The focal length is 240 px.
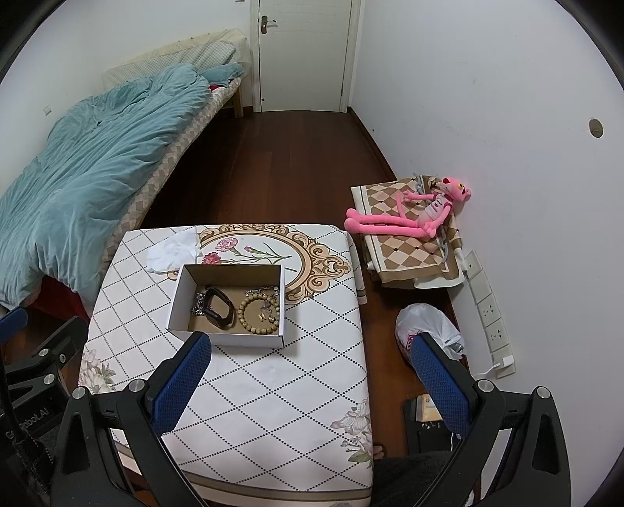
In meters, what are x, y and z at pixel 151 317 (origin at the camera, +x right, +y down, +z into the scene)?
(-0.298, 0.098, 0.374)

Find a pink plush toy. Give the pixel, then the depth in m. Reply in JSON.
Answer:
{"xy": [413, 218], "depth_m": 0.876}

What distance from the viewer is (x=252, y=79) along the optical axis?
166.8 cm

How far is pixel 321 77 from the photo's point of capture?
171.5 cm

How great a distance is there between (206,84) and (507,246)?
162.3cm

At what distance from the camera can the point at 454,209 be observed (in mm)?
774

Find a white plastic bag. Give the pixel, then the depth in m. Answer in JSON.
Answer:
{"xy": [424, 316], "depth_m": 0.747}

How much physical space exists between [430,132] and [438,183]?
260mm

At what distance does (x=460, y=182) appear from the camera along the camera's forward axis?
67.1cm

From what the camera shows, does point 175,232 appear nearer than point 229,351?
No

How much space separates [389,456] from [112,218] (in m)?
1.080

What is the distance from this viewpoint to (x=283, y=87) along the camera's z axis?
1784 mm

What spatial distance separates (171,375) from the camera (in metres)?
0.073

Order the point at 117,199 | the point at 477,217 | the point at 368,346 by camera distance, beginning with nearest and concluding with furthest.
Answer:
the point at 117,199, the point at 477,217, the point at 368,346

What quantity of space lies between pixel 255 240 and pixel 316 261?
0.443ft

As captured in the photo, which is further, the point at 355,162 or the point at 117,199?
the point at 355,162

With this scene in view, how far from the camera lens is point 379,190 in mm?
934

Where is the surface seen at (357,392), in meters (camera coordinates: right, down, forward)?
(0.074, 0.196, 0.330)

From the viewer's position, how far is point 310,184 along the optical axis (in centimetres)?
131.3
